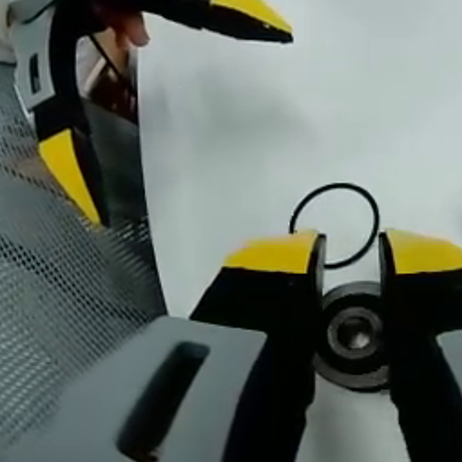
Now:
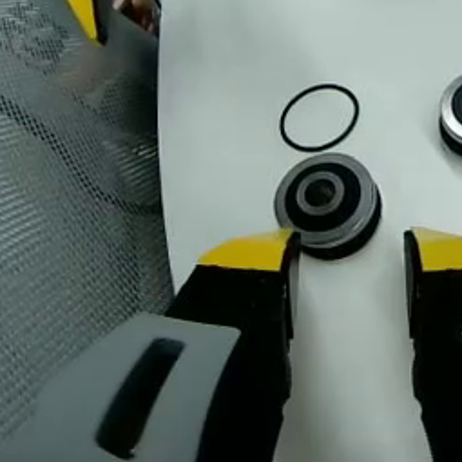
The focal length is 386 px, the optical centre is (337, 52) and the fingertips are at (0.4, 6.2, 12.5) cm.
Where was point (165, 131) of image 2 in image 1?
[155, 217]
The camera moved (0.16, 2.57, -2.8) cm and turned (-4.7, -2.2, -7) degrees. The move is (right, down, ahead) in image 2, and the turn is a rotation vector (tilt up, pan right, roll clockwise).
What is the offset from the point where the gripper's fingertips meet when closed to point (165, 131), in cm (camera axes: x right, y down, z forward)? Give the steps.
Same point in image 1: (155, 217)
Lens distortion: too large to triangulate
Depth by eye ≈ 22.8 cm
Right of the camera ≈ -11.1 cm
Down from the camera ≈ 5.1 cm
Offset = (right, down, depth) − fingertips = (-11.1, 5.1, 22.8) − (0.4, 6.2, 12.5) = (-11.5, -1.1, 10.3) cm
Between the fingers? no
